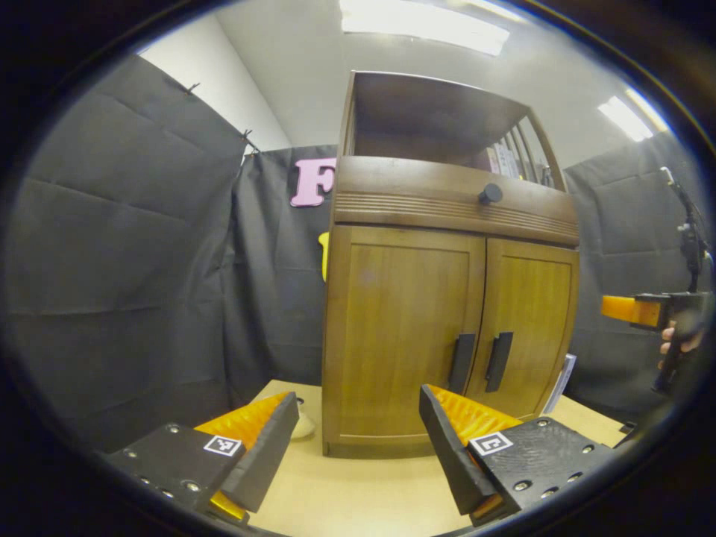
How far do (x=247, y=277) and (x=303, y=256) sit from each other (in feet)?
1.129

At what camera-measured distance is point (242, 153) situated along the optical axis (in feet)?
4.367

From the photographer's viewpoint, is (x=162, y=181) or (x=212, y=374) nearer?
(x=162, y=181)

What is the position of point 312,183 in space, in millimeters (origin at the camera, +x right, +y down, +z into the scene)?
(-272, -578, 1332)

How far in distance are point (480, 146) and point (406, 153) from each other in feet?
1.272

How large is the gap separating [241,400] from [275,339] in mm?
483

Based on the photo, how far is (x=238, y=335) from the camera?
44.33 inches

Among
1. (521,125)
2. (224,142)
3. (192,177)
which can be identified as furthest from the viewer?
(224,142)

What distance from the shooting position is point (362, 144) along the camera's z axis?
0.910 meters

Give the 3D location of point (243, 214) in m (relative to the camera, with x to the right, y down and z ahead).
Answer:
(-0.668, -0.363, 1.251)

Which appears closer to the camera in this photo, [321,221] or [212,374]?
[212,374]

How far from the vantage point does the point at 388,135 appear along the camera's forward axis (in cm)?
91.2

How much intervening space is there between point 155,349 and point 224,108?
165.1 centimetres

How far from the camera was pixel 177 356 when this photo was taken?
0.763 meters

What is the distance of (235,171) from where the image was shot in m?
1.286

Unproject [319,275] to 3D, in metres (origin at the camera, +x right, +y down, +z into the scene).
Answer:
(-0.202, 0.042, 1.243)

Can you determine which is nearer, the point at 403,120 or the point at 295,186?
the point at 403,120

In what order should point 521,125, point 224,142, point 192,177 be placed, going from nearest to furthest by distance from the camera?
point 521,125
point 192,177
point 224,142

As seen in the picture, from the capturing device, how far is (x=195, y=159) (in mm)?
898

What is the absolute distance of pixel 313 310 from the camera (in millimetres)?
1211

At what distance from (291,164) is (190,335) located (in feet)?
4.149

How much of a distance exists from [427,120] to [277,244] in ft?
3.430

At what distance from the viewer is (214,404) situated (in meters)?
0.862
